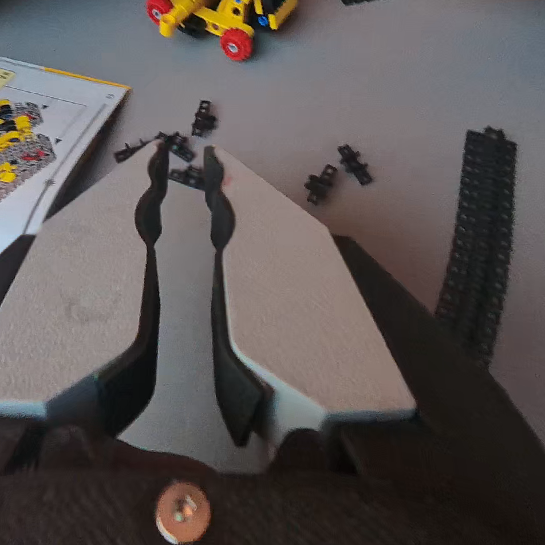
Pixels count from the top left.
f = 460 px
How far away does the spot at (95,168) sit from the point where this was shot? 193 mm
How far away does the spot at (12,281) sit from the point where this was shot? 78 mm
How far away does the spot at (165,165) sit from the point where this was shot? 125 mm
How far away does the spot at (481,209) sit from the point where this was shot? 214 mm
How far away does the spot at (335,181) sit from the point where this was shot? 210 mm
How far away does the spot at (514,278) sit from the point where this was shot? 204 mm
